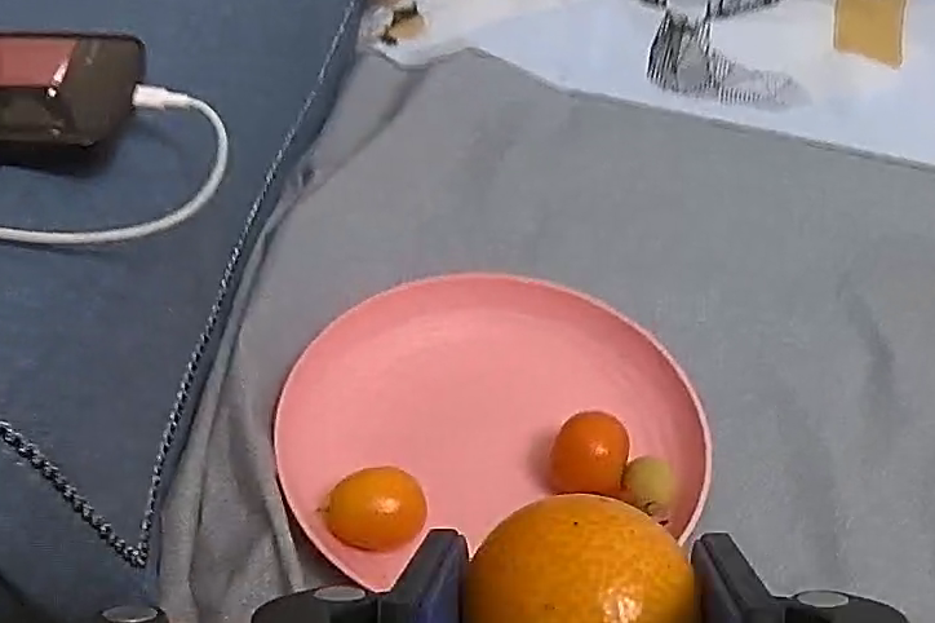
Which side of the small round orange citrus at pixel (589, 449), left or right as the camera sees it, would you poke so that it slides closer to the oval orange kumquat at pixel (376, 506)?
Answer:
right
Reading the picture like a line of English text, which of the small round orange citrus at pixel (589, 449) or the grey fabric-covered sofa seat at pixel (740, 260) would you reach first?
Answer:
the small round orange citrus
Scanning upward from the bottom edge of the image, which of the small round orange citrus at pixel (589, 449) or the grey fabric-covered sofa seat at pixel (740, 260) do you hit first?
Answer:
the small round orange citrus
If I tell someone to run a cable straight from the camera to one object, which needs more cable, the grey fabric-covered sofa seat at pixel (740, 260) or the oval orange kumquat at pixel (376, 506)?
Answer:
the grey fabric-covered sofa seat
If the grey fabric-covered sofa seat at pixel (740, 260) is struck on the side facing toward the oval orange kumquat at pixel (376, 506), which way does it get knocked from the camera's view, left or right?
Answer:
right
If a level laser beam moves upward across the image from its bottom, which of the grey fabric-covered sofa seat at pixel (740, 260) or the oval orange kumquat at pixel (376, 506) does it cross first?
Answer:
the oval orange kumquat
